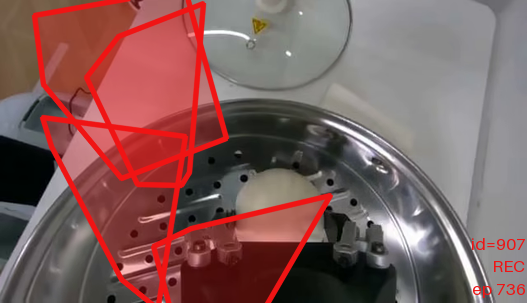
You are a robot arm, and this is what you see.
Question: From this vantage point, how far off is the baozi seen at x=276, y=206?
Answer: 22.6 cm

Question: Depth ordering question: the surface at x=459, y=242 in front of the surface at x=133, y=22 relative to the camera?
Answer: yes

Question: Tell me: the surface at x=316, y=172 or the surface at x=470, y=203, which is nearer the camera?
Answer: the surface at x=316, y=172

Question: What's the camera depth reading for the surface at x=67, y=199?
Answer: 16.6 cm

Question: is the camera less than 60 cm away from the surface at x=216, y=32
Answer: yes

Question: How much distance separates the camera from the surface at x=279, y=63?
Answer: 43.2 cm

